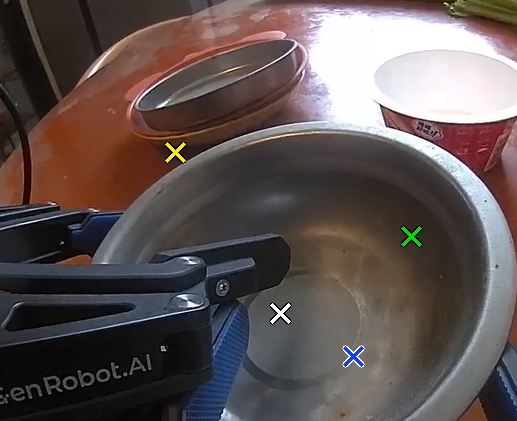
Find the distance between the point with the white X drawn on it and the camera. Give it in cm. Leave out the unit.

15.4

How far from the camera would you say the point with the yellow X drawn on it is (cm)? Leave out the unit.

31.7

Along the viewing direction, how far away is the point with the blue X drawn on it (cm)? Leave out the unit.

13.3

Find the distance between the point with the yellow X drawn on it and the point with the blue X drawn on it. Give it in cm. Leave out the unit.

23.1

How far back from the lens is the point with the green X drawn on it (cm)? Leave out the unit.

14.1

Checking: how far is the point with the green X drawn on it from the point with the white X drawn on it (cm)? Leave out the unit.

5.9

